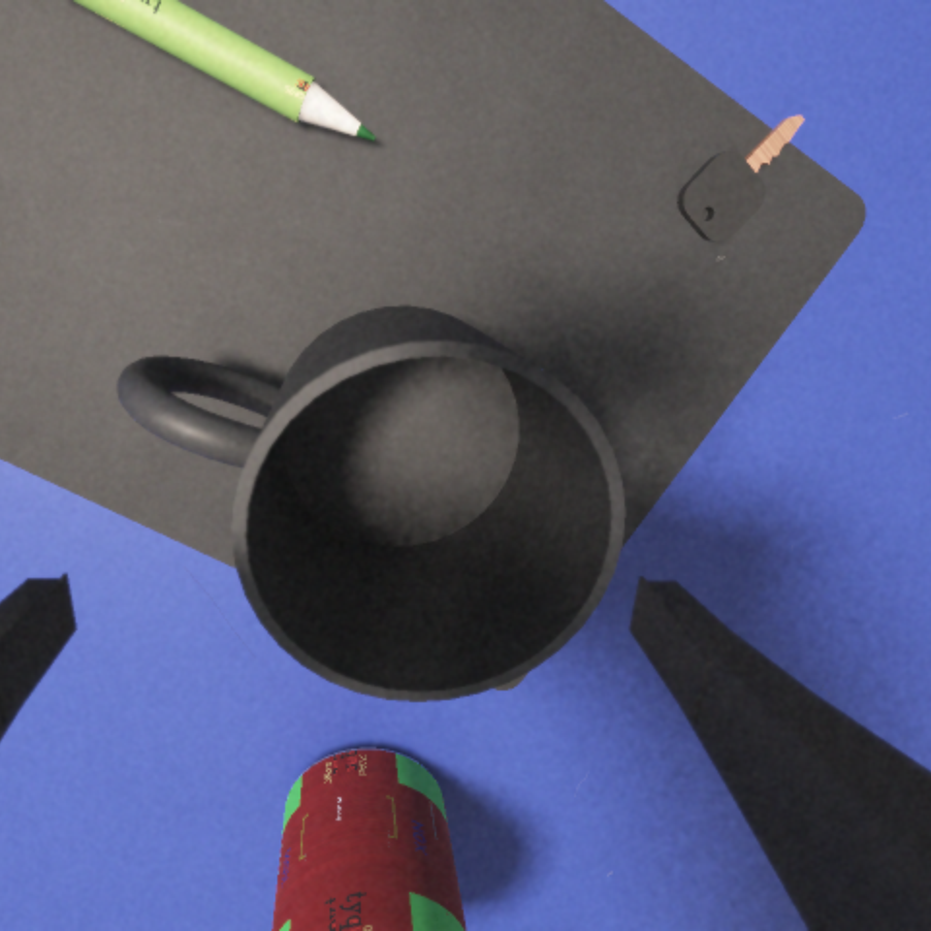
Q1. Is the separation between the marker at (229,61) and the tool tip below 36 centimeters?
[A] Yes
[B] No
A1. [A]

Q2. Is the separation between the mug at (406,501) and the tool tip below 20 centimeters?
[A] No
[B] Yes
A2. [B]

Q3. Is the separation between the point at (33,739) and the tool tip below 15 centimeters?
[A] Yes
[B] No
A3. [B]

